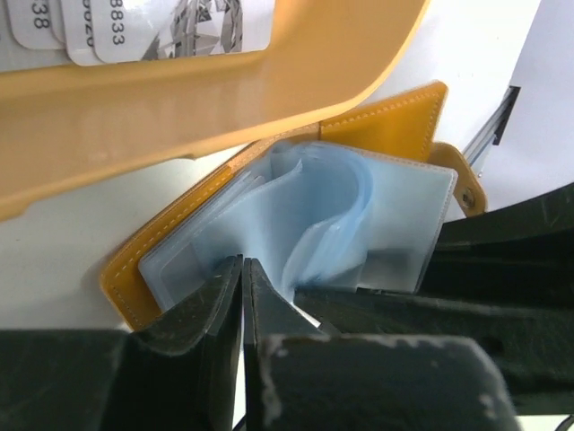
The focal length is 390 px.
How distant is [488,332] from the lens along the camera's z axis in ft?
0.474

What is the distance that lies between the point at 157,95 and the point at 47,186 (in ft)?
0.130

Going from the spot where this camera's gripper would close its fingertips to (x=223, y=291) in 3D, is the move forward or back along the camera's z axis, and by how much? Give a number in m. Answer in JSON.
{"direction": "back", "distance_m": 0.046}

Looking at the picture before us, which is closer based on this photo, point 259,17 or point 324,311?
point 259,17

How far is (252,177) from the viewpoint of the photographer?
0.141 metres

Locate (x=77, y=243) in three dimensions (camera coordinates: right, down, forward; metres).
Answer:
(-0.057, 0.008, 0.102)

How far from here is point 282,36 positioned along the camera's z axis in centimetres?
11.5

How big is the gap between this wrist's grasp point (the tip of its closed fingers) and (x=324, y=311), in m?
0.039

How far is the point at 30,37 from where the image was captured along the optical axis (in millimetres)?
65

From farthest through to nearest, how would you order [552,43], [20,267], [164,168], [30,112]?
1. [552,43]
2. [164,168]
3. [20,267]
4. [30,112]

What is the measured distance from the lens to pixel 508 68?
44.9 centimetres

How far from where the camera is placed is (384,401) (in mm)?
31

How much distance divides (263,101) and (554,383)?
13.4 centimetres

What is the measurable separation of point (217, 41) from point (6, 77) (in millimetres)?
49

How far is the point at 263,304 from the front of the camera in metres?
0.094

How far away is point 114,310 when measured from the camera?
12.4cm

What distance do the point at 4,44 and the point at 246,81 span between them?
0.166 feet

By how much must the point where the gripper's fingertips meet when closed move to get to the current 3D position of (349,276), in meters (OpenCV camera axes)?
(0.043, 0.007, 0.018)

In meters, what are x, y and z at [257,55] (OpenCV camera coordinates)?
(-0.008, -0.045, 0.111)

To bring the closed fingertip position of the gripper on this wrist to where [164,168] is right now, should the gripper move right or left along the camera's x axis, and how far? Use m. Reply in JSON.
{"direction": "left", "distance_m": 0.020}

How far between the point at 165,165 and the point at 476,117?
0.407 meters

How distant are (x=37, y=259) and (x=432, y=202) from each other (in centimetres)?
13.0

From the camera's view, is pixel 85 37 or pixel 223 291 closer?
pixel 85 37

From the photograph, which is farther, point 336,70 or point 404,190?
point 404,190

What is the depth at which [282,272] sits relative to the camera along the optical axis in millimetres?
159

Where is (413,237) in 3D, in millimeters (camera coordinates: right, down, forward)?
(49, 9, 156)

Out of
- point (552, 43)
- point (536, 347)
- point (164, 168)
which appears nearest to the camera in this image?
point (164, 168)
